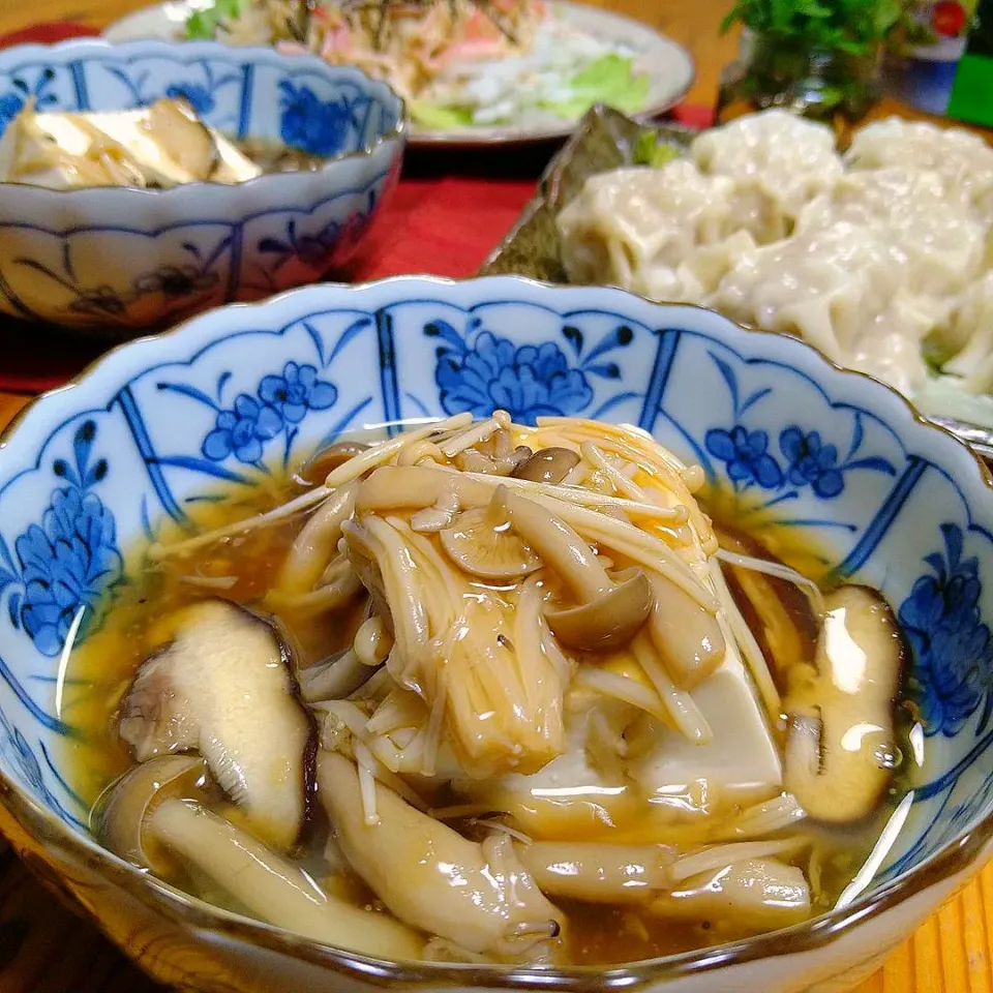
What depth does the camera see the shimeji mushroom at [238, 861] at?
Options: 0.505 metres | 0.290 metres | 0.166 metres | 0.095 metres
0.166 metres
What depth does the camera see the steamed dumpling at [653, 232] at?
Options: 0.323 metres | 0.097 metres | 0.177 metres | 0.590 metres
0.323 metres
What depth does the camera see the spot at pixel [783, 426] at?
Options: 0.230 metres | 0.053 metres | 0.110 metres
0.230 metres
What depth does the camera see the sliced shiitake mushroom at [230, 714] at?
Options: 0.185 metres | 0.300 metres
0.185 metres
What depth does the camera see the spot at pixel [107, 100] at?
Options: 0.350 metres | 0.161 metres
0.350 metres
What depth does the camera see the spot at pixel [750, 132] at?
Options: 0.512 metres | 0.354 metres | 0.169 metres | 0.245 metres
0.354 metres
